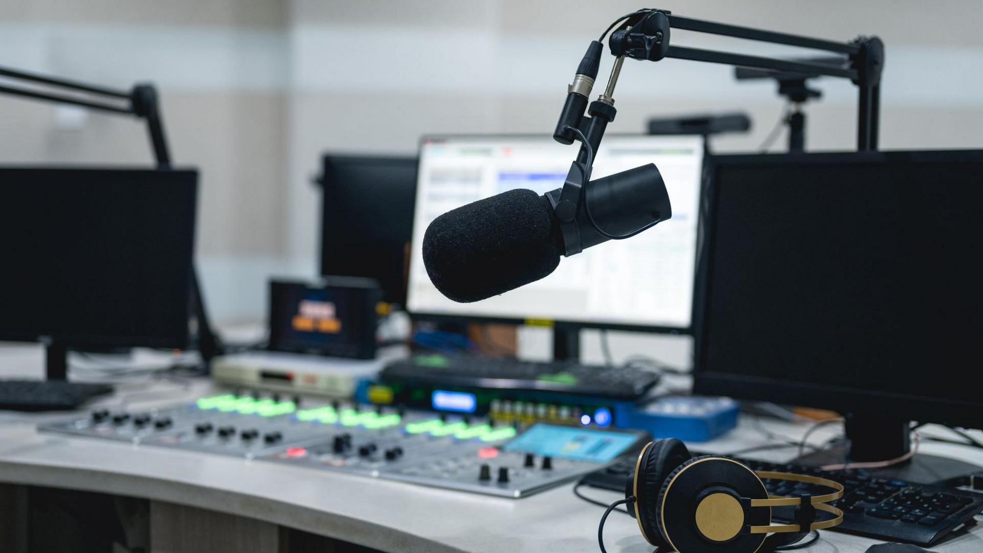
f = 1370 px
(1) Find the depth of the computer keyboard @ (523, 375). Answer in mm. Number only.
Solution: 2358
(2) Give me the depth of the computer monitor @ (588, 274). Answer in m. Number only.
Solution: 2.425
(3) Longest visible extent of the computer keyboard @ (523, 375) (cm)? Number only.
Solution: 46.7
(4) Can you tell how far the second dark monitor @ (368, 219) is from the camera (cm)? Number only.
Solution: 277.6
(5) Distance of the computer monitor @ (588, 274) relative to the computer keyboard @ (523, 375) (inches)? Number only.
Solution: 8.7
